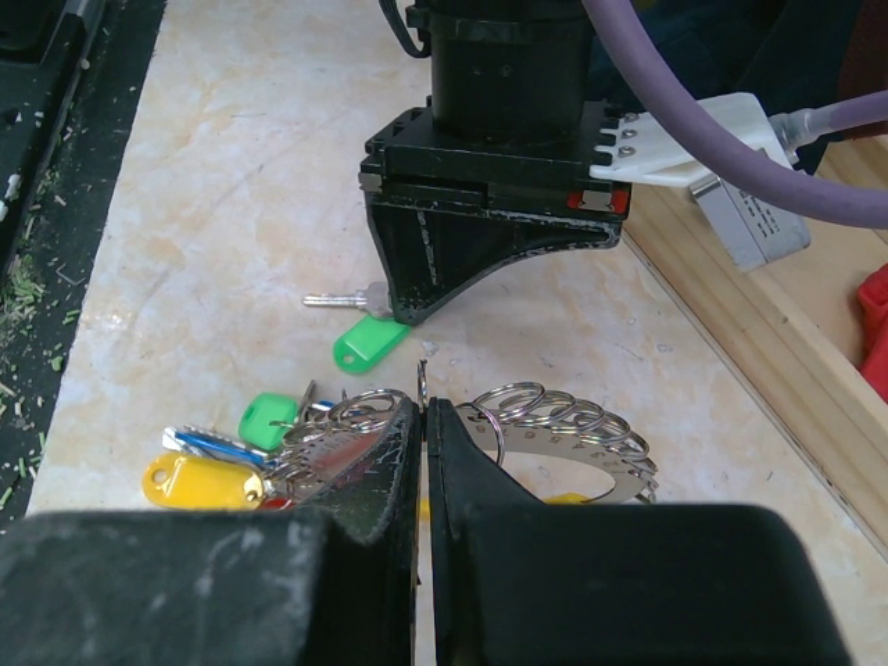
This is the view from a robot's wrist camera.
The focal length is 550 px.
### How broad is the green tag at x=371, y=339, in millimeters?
21 mm wide.

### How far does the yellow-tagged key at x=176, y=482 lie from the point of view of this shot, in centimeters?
The camera is 22.1 cm from the yellow-tagged key at x=176, y=482.

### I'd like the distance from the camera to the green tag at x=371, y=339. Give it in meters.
Approximately 0.268 m.

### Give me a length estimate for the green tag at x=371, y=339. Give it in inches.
1.4 in or so.

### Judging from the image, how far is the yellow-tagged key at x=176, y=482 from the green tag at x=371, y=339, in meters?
About 0.105 m apart.

